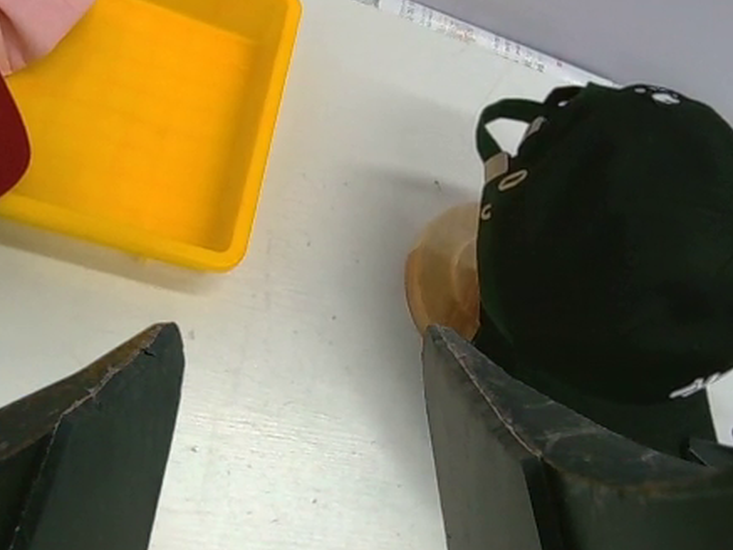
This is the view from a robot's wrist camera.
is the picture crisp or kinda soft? kinda soft and a bit grainy
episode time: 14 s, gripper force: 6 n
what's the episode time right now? the episode time is 14 s.
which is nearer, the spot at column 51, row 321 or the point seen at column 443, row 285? spot at column 51, row 321
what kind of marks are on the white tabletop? small dark specks and scuffs
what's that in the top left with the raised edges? it's a yellow plastic tray or bin.
